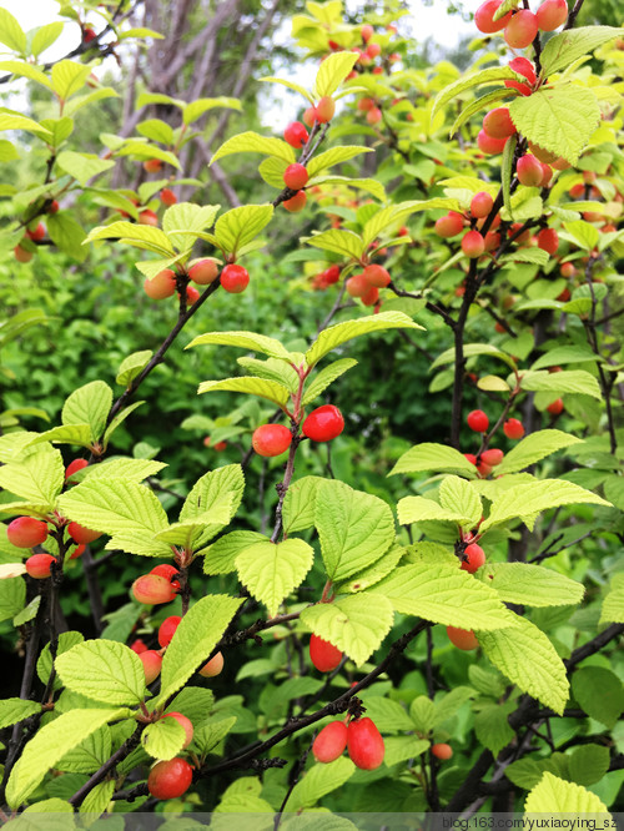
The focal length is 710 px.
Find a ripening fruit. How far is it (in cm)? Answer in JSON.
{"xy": [365, 744], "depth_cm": 20.1}
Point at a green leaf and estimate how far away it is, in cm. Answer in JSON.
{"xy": [444, 597], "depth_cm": 17.4}
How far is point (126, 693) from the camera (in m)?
0.184
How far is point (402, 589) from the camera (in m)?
0.182
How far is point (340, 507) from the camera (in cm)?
20.2
